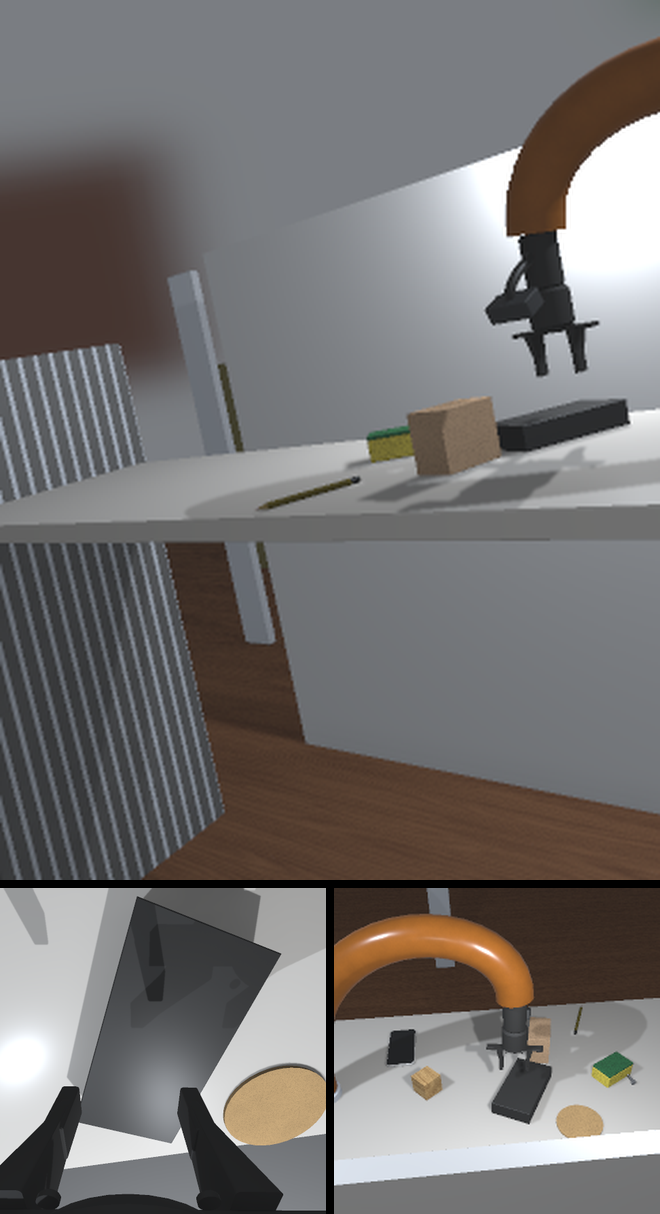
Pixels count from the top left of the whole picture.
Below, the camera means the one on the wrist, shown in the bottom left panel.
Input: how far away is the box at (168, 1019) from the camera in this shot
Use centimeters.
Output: 14.3 centimeters.
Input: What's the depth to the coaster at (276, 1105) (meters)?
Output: 0.234 meters.
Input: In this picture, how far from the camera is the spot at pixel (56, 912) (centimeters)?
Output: 13.3 centimeters.
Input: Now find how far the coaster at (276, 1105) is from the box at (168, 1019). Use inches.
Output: 6.4 inches.
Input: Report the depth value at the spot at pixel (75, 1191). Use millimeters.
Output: 562 millimeters.
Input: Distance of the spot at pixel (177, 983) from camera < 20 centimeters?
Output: Yep.
